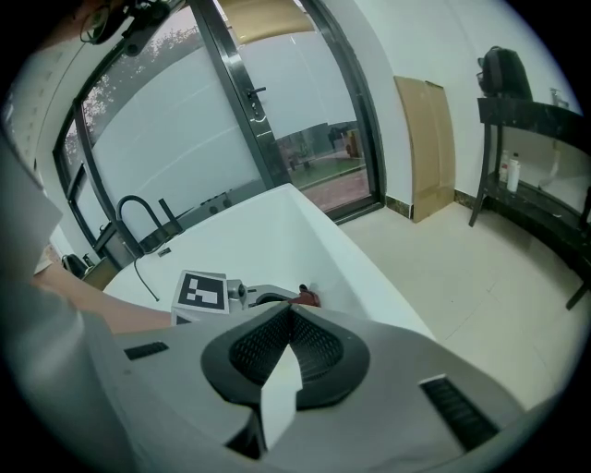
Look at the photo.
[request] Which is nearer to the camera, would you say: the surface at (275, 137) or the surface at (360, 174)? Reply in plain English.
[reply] That would be the surface at (275, 137).
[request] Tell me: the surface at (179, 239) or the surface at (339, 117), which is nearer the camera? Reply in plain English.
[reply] The surface at (179, 239) is closest.
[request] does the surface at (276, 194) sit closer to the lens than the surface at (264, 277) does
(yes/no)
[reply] yes
